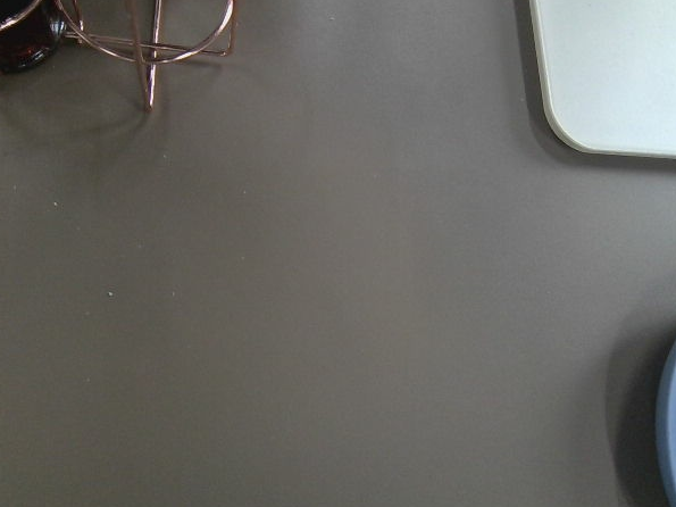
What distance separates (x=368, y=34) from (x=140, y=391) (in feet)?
0.884

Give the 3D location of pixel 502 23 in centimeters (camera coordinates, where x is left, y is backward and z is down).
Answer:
(-12.3, -39.5, -17.3)

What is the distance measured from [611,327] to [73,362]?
1.113ft

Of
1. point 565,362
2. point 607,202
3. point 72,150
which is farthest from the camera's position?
point 607,202

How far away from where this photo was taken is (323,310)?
0.315 metres

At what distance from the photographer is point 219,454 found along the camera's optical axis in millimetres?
284

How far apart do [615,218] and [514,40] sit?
152mm

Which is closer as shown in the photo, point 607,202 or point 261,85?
point 261,85

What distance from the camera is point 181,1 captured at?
33.2 cm

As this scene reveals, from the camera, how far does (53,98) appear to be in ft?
0.984

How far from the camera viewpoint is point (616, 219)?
385 millimetres

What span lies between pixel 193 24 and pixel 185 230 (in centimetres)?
13.3

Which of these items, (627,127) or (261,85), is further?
(627,127)

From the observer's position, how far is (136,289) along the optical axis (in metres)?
0.291

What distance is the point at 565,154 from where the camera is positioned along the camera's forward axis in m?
0.385

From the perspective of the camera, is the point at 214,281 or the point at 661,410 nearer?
the point at 214,281

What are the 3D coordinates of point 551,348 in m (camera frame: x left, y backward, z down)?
(-0.141, -0.350, 0.063)

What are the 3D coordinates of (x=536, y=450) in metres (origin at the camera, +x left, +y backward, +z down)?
(-0.125, -0.332, 0.124)

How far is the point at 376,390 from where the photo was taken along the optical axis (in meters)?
0.313

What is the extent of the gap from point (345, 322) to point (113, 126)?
0.178 metres

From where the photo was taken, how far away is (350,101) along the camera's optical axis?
0.348 m

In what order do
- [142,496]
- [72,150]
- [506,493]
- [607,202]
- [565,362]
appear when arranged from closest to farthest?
1. [142,496]
2. [72,150]
3. [506,493]
4. [565,362]
5. [607,202]

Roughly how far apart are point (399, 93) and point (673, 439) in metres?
0.288
